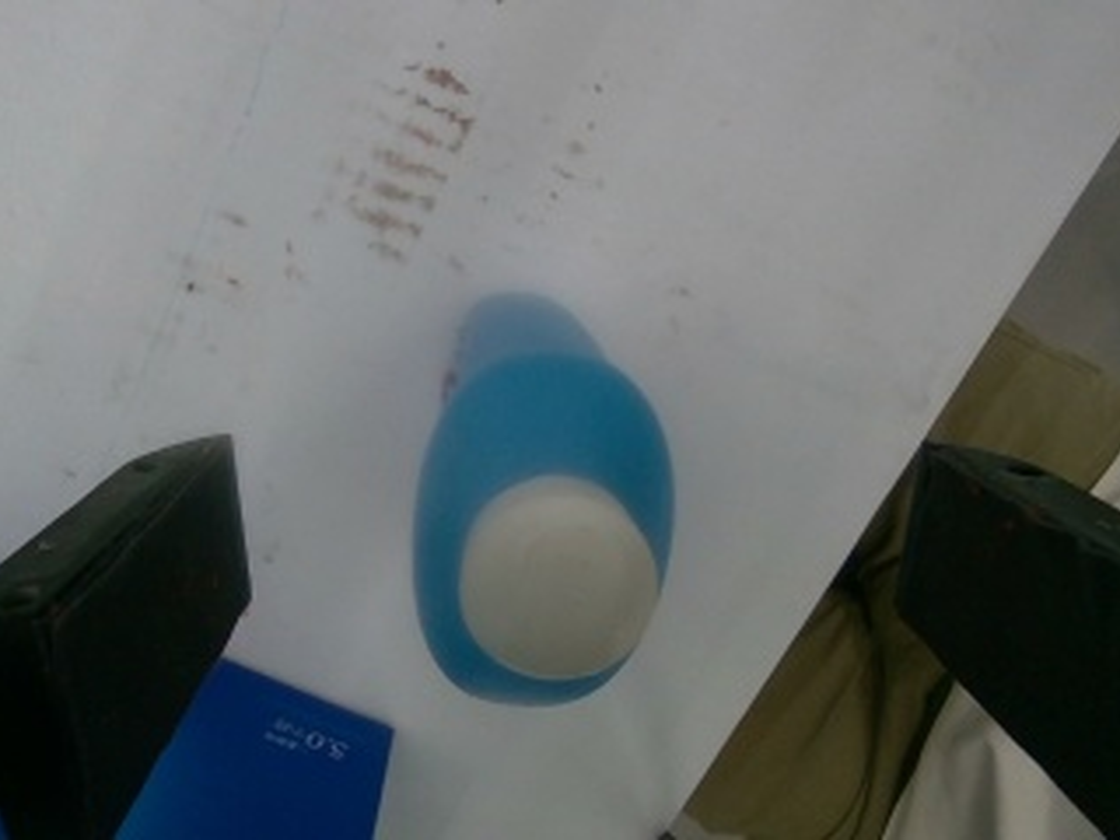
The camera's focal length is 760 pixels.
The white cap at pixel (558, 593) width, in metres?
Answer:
Approximately 0.031 m.
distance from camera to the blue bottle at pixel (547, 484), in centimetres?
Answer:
It's roughly 12.8 cm from the lens.
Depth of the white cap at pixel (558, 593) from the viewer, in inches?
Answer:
I'd say 4.6 in.
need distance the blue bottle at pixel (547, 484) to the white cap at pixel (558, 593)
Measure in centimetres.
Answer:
I get 2.0 cm.
